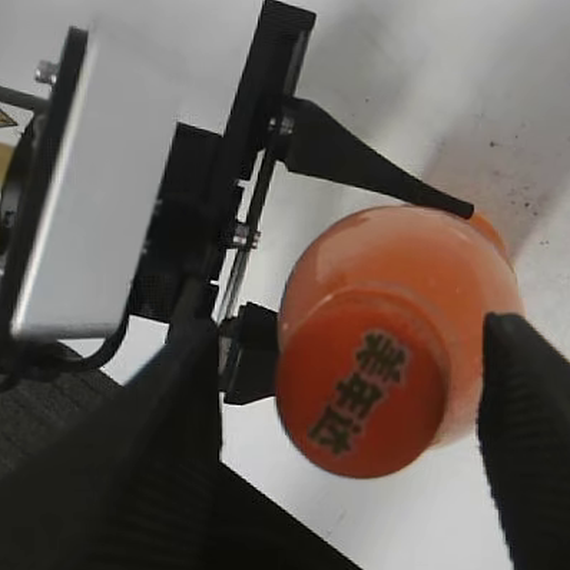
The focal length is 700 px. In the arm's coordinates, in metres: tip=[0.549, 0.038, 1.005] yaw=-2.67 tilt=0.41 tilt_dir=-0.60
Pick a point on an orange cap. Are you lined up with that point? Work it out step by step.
Orange cap: pixel (363, 365)
Where the gripper would land: (351, 373)
Gap right in the picture ≈ 0.003 m
Gap up in the picture ≈ 0.003 m
Picture right, in the arm's axes = (cos(yaw), sin(yaw)) = (cos(-2.67), sin(-2.67)) = (-0.891, -0.454)
Picture up, in the arm's axes = (-sin(yaw), cos(yaw)) = (0.454, -0.891)
Move = gap right × picture right + gap up × picture up = 0.003 × (-0.891, -0.454) + 0.003 × (0.454, -0.891) = (-0.001, -0.004) m
Goal = tip + move = (0.549, 0.038) + (-0.001, -0.004) = (0.548, 0.034) m
Length of the move = √((-0.001)² + (-0.004)²) = 0.004 m
Lined up (within 0.02 m)? 0.004 < 0.02, so yes
